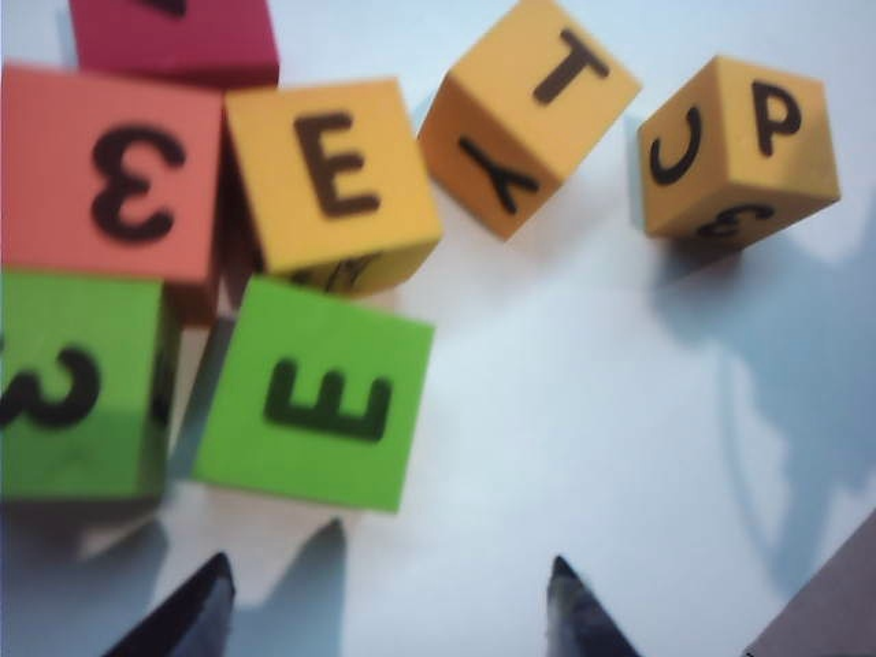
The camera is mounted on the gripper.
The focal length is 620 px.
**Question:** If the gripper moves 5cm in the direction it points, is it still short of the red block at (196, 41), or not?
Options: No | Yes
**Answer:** Yes

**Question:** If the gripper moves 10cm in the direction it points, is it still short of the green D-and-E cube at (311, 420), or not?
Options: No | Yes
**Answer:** No

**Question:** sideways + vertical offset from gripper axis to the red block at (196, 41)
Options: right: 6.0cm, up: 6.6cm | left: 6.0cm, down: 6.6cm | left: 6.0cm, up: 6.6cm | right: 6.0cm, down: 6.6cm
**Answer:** left: 6.0cm, up: 6.6cm

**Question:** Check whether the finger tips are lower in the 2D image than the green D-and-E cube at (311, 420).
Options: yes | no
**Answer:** yes

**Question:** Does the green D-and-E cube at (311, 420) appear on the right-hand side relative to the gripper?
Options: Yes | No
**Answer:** No

